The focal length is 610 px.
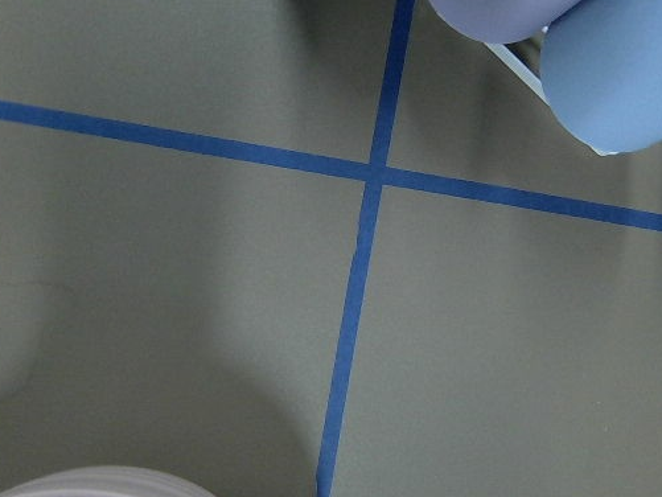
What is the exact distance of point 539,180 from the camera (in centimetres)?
34.9

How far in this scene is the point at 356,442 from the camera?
0.359 meters

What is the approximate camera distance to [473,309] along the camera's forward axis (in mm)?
355

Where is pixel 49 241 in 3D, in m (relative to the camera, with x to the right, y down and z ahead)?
(-0.155, -0.004, 0.345)

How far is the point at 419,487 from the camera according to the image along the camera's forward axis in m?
0.362

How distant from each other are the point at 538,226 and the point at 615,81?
4.86 inches

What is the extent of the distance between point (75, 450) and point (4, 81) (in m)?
0.208

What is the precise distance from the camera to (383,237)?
350 millimetres

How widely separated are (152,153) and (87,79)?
5.2 cm

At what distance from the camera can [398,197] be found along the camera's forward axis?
34.8 centimetres

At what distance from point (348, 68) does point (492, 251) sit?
0.437ft

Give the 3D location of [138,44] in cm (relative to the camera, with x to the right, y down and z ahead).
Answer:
(-10.4, -11.1, 33.8)

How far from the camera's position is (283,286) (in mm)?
351

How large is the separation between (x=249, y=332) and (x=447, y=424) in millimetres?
129

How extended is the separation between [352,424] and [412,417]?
0.036 metres

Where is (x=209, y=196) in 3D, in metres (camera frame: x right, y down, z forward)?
(-0.068, -0.029, 0.346)

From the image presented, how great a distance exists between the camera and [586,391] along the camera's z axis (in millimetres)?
360

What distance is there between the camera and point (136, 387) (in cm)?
35.3
